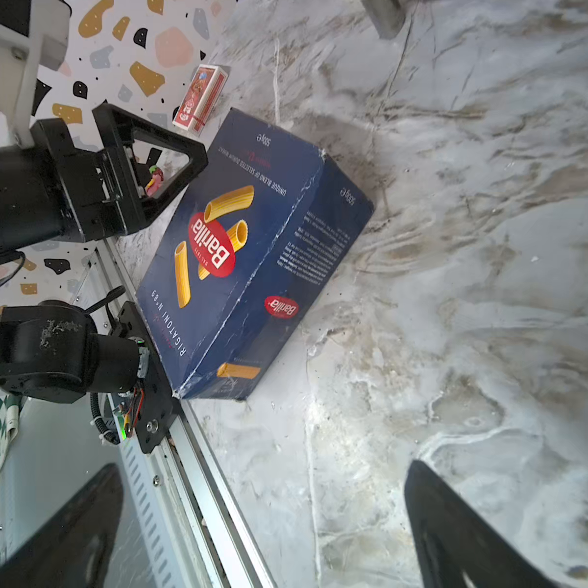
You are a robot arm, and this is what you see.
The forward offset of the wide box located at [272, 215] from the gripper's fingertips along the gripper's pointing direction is 16.1 centimetres.
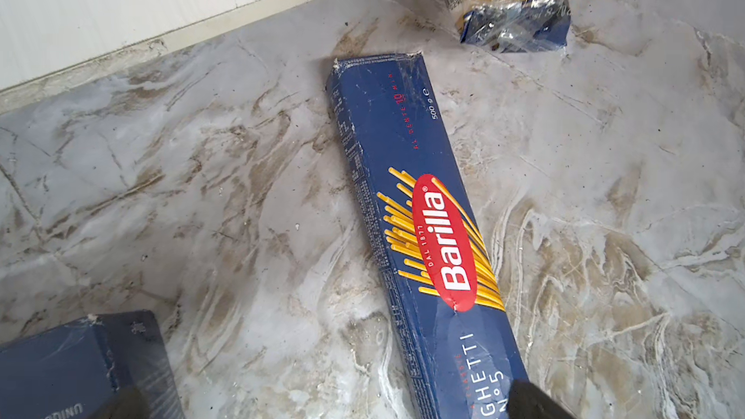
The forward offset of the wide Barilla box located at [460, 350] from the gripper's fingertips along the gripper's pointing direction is 9.3 centimetres.
